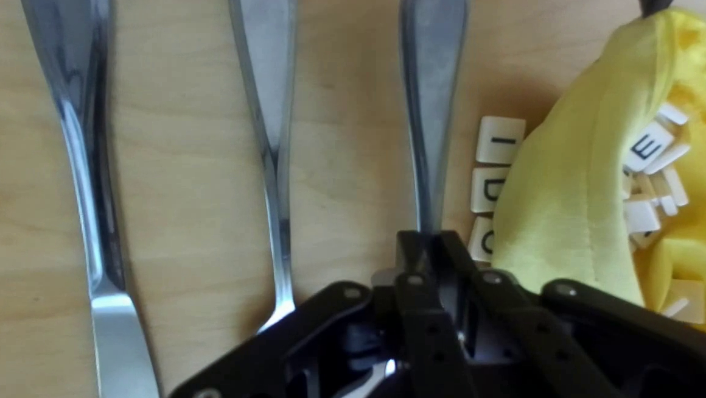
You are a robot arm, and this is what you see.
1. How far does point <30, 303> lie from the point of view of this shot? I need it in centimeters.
16.1 centimeters
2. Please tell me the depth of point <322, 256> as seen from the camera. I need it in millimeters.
183 millimeters
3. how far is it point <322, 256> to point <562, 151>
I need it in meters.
0.099 meters
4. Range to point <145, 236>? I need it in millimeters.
165 millimeters
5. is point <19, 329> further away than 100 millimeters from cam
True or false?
true
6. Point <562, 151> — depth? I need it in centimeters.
16.1 centimeters
